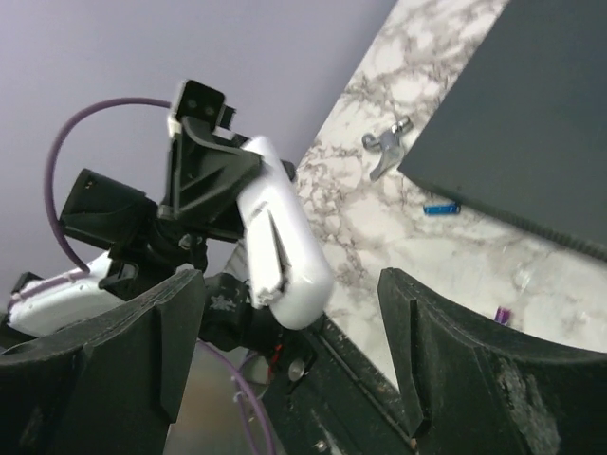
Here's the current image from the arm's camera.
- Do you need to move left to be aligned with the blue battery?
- no
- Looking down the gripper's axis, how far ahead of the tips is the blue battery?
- About 20.4cm.
